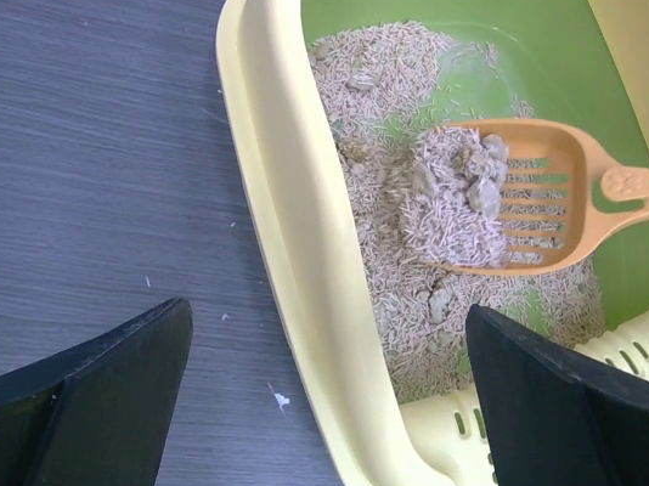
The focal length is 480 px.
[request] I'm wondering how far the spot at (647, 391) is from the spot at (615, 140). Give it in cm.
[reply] 32.1 centimetres
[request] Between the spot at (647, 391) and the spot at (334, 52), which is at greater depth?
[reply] the spot at (334, 52)
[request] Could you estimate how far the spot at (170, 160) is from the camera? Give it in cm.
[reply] 34.0 centimetres
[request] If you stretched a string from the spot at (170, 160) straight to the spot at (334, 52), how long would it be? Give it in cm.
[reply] 14.5 centimetres
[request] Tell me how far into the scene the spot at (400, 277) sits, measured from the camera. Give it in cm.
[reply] 33.3 centimetres
